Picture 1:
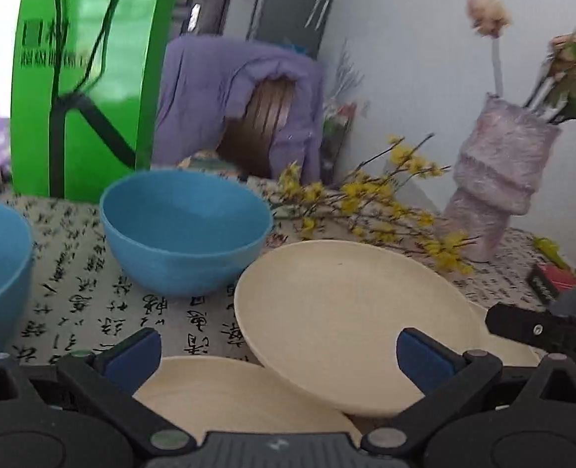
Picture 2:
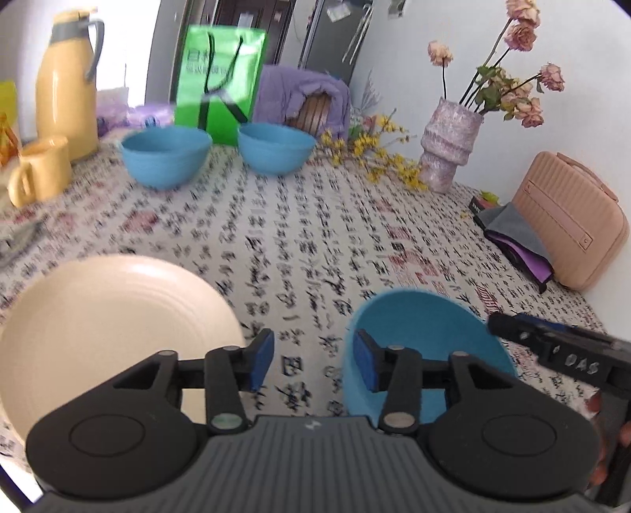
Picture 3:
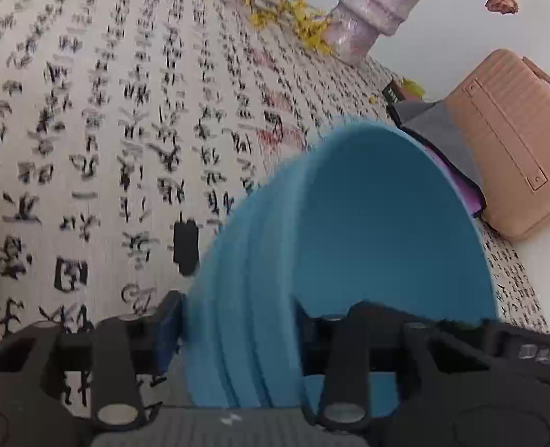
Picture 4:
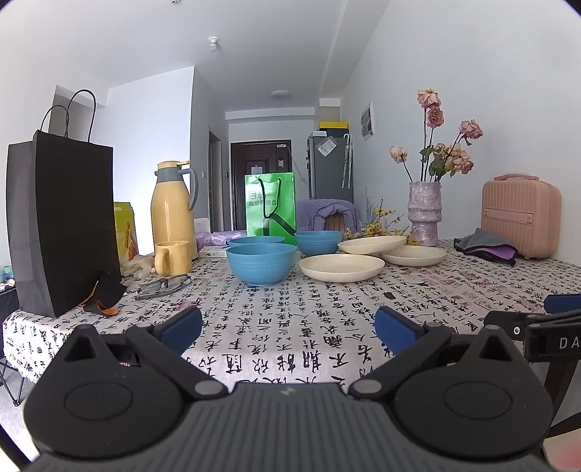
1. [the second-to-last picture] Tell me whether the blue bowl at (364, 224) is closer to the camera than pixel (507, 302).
Yes
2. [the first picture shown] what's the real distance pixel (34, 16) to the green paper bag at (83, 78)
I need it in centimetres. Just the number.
10.3
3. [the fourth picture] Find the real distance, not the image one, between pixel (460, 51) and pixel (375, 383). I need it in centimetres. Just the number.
153.3
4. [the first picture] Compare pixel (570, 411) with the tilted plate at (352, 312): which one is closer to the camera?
pixel (570, 411)
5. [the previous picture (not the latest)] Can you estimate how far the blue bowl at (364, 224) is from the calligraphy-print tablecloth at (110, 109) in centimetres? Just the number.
19.6
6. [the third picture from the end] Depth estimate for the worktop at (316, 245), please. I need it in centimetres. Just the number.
38.6
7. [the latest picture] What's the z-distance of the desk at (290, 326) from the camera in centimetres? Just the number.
36.0
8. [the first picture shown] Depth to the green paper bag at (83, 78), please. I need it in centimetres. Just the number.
33.2
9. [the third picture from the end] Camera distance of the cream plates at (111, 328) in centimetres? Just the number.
20.8
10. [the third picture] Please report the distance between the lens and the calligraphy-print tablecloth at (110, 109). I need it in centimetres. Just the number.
26.0
